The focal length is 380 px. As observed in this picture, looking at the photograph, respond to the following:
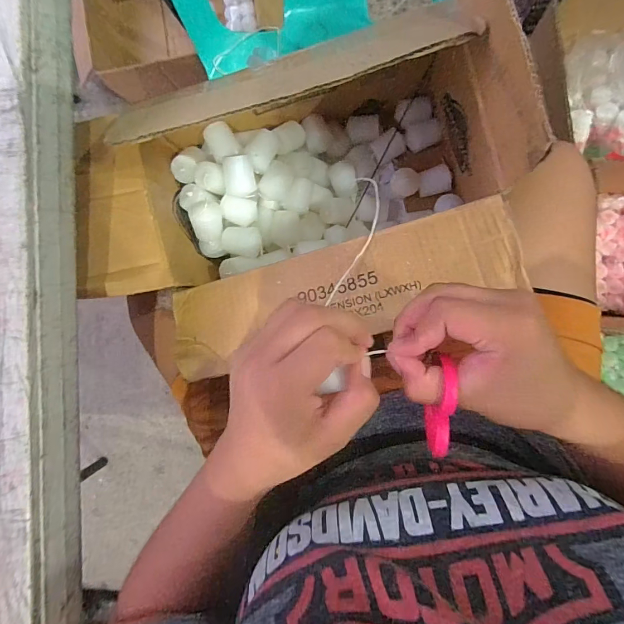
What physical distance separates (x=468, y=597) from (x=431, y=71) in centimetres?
53.2

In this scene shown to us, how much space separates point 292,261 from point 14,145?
24.1cm

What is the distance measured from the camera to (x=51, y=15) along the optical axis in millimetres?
290

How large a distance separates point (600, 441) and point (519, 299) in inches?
4.09

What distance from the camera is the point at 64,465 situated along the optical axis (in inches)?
12.51

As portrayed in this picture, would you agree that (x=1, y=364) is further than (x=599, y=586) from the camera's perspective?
Yes

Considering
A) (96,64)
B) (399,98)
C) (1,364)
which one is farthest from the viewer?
(96,64)

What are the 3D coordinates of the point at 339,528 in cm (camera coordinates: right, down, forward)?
(1.8, 13.2, 24.6)

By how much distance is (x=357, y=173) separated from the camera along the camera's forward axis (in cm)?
52.7

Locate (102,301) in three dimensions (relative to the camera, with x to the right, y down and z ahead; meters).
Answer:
(-0.581, -0.037, 1.070)

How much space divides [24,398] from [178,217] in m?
0.248

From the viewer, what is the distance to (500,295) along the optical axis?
0.663 ft

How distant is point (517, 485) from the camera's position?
249mm

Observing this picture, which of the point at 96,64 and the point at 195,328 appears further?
the point at 96,64

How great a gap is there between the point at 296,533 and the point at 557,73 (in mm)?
772

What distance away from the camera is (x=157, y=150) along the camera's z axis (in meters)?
0.443

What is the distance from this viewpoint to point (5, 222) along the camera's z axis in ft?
0.925

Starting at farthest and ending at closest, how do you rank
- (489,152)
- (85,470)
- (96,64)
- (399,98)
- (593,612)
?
1. (85,470)
2. (96,64)
3. (399,98)
4. (489,152)
5. (593,612)

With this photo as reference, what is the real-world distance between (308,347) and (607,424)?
0.189 meters

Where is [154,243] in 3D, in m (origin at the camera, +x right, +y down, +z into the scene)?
(-0.166, -0.074, 0.398)

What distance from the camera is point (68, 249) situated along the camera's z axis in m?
0.318

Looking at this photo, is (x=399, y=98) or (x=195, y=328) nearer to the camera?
(x=195, y=328)

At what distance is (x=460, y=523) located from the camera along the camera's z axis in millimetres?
234
